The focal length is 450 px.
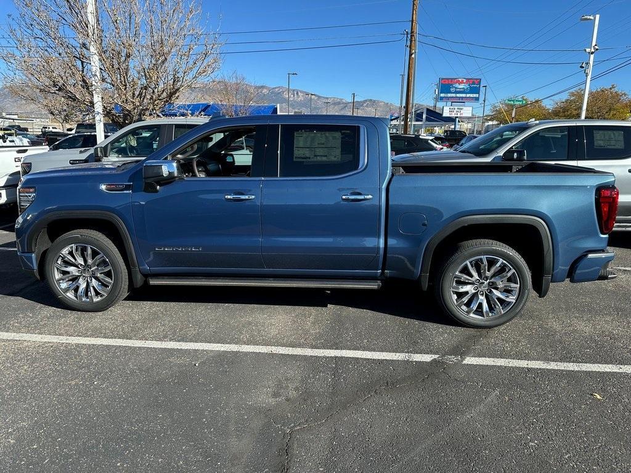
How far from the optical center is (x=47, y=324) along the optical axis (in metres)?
4.16

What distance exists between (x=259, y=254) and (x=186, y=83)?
404 inches

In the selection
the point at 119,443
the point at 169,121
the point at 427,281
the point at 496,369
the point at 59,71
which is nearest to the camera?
the point at 119,443

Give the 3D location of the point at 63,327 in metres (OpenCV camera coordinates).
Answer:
(-2.30, 0.83, 4.11)

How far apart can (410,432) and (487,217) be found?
1955mm

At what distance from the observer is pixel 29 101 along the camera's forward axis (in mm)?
15766

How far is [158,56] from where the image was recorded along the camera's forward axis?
39.8ft

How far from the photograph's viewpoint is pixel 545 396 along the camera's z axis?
10.1 ft

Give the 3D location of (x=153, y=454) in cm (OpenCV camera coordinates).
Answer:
(-91, 123, 252)

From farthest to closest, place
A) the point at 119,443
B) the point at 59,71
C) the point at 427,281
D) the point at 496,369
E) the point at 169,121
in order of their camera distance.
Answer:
the point at 59,71 > the point at 169,121 > the point at 427,281 > the point at 496,369 > the point at 119,443

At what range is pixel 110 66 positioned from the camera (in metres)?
11.9

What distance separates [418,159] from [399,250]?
3.46 meters

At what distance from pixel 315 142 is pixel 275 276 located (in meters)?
1.29

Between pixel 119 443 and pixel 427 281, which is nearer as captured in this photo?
pixel 119 443

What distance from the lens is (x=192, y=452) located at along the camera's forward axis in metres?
2.54

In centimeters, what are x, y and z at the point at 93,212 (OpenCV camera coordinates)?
(-203, -22, 412)

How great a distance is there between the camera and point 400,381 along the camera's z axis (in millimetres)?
3273

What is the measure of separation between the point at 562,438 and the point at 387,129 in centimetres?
275

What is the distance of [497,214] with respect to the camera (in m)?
3.82

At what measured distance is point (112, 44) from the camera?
11.8 m

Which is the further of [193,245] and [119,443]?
[193,245]

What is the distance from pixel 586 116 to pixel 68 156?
46.3 meters

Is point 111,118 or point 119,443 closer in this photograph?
point 119,443
